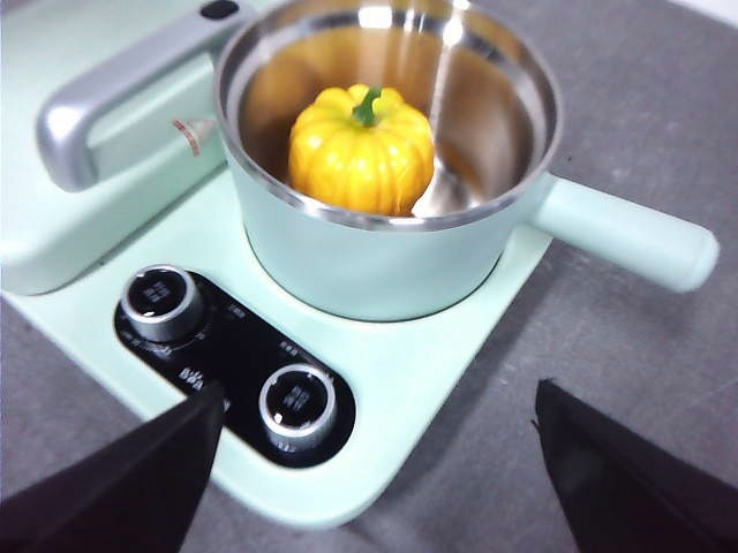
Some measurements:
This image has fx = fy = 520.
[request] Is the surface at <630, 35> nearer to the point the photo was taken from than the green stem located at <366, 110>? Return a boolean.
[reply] False
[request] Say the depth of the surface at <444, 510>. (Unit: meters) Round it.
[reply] 0.28
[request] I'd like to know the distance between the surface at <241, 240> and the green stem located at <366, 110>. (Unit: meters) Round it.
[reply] 0.10
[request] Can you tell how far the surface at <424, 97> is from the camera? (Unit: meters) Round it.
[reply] 0.30
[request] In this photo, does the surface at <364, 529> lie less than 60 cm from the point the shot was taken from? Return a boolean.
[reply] True
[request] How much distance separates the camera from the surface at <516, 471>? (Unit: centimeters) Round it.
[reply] 29
